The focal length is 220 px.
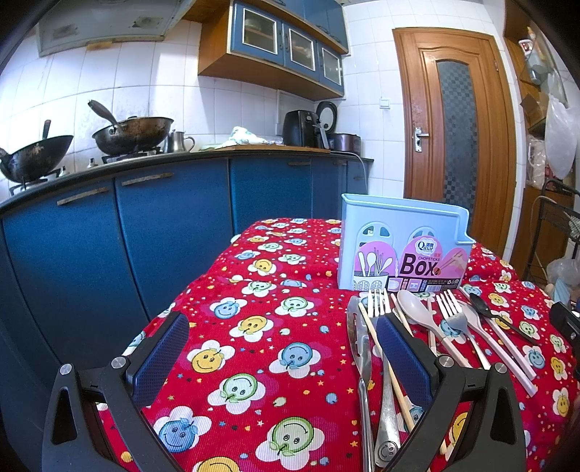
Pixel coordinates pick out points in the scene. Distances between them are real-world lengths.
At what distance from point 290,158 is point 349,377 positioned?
90.5 cm

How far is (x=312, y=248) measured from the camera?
15.47 inches

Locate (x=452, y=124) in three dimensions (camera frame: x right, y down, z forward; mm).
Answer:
(1131, -838, 1019)

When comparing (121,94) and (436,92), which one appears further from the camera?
(436,92)

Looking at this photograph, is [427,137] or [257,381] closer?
[257,381]

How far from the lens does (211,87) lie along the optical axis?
39.56 inches

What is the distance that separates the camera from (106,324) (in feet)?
1.60

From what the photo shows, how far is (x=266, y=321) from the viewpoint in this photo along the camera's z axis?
0.21m

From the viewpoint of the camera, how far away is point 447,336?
0.16 metres

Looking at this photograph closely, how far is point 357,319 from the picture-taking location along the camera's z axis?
0.675 ft

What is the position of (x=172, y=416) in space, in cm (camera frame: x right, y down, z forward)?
(-7.8, 11.6, 10.8)

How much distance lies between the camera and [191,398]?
0.13 meters

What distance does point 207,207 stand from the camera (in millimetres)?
687

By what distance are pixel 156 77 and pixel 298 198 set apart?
1004 mm

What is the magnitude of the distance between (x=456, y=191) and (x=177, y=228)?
162.9 cm

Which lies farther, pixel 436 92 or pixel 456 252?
pixel 436 92

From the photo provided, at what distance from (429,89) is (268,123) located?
3.947 feet

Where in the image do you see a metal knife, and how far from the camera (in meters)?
[359,349], 0.173 meters
